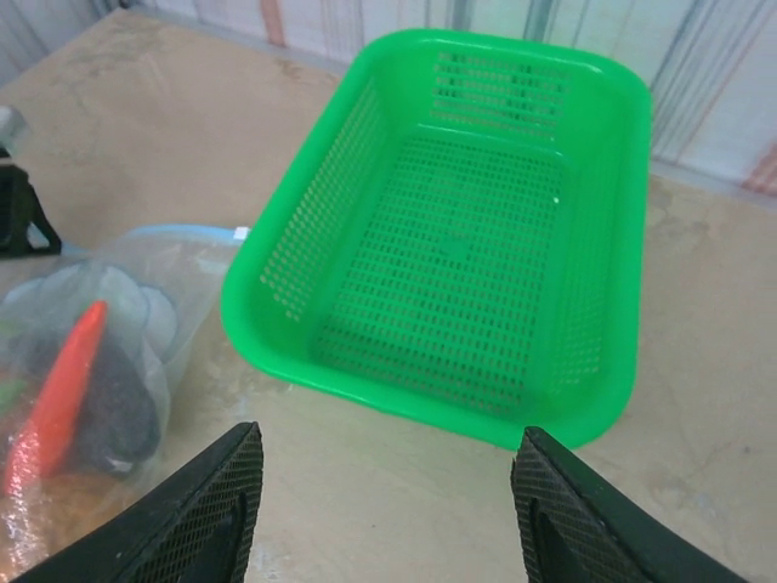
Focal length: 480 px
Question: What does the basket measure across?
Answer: approx. 10.4 inches

